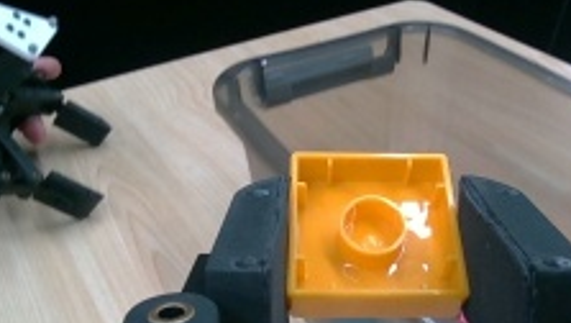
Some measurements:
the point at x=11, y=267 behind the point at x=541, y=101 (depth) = 8 cm
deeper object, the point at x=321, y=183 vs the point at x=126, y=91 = the point at x=126, y=91
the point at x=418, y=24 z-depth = 34 cm
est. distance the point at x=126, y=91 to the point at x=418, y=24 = 32 cm
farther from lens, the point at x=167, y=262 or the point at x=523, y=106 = the point at x=167, y=262
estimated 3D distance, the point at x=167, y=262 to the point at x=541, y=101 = 25 cm
